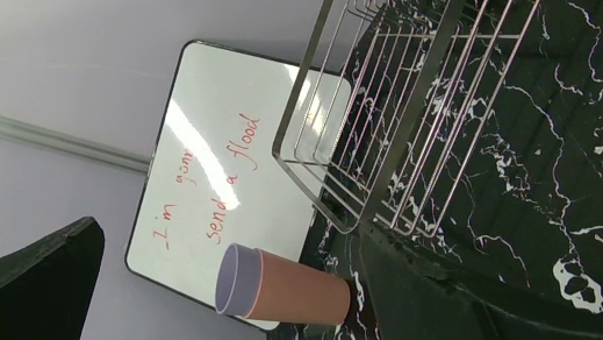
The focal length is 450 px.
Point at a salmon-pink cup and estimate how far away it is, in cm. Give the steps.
Position in the image: (261, 285)
Edges: (219, 277), (349, 303)
Span in the image = sqrt((349 - 219)**2 + (303 - 277)**2) = 133 px
Physical span ~ 16.8 cm
Distance from the camera = focal length * physical span / span in the image = 450 * 16.8 / 133 = 56.8 cm
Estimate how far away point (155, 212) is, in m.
0.782
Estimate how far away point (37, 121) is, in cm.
90.1
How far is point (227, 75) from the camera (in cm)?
74.0
